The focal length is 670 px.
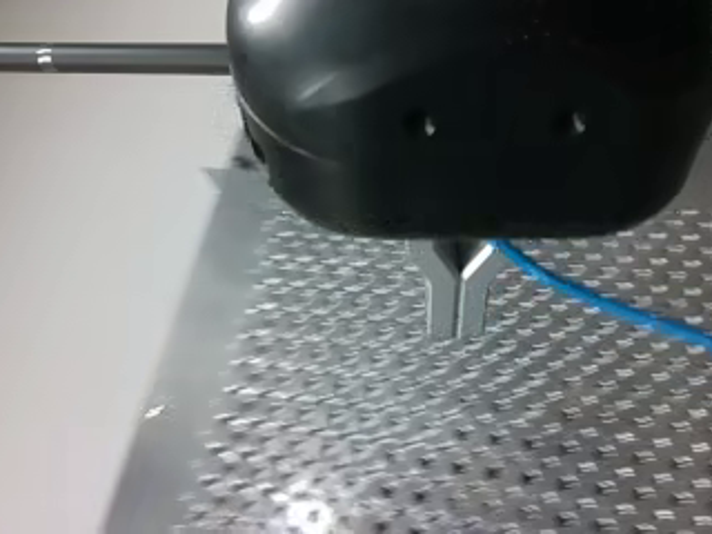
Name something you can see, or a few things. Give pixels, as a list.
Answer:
- blue cable (686,334)

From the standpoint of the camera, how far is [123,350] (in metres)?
0.503

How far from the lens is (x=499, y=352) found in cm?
41.9

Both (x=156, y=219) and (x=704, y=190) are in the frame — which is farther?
(x=156, y=219)

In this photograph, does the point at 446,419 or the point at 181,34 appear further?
the point at 181,34

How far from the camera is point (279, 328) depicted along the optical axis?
46.4 centimetres

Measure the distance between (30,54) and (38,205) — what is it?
0.216m

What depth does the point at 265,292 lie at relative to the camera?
48.1 cm

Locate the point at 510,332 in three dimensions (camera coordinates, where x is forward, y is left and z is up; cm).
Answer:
(42.3, -9.8, -4.2)

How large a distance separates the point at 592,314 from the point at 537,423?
0.265 feet

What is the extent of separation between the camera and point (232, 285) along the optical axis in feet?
1.609

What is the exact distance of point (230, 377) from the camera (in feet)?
1.485

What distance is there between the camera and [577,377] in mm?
399

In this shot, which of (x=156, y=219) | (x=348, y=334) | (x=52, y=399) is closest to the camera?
(x=348, y=334)

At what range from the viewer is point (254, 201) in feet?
1.724

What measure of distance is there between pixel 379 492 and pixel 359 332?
0.105 meters

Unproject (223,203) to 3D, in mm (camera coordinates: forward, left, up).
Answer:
(531, 101, 49)

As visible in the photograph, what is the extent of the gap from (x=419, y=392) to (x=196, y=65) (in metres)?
0.414
